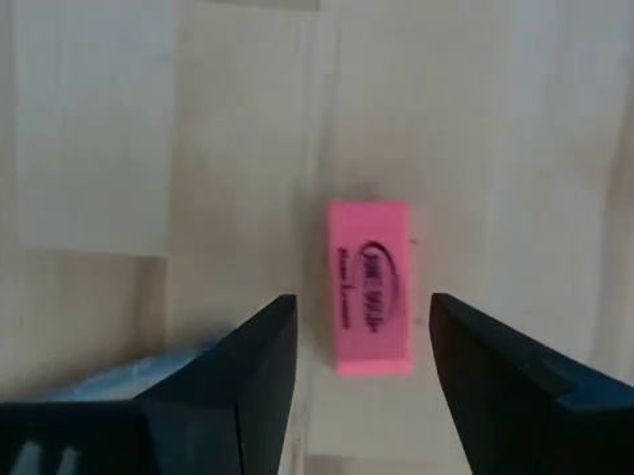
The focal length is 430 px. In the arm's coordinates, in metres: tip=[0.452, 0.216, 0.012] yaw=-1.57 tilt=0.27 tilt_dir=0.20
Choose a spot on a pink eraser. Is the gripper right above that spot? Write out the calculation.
Pink eraser: at (370, 285)
Going straight down, the gripper lands at: (368, 301)
Error right in the image: about 0.000 m
Error up in the image: about 0.004 m
Image right, in the arm's axes = (cos(yaw), sin(yaw)) = (cos(-1.57), sin(-1.57)) = (0.001, -1.000)
Image up, in the arm's axes = (-sin(yaw), cos(yaw)) = (1.000, 0.001)
Move = error right * image right + error up * image up = 0.000 * (0.001, -1.000) + 0.004 * (1.000, 0.001) = (0.004, 0.000) m
Goal = tip + move = (0.452, 0.216) + (0.004, 0.000) = (0.456, 0.216) m
Length of the move = sqrt(0.004^2 + 0.000^2) = 0.004 m
Lined up (within 0.02 m)? 0.004 < 0.02, so yes
